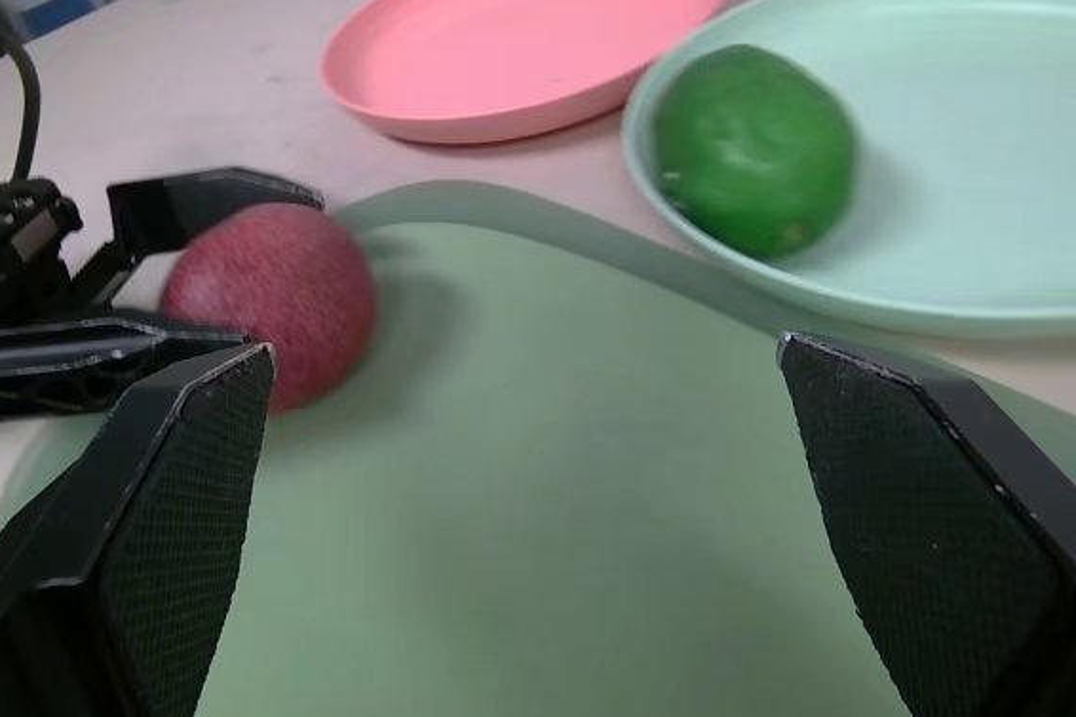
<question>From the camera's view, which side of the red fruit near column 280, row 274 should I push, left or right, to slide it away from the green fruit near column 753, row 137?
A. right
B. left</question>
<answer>A</answer>
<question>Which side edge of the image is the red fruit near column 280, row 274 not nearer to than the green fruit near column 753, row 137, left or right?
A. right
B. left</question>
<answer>A</answer>
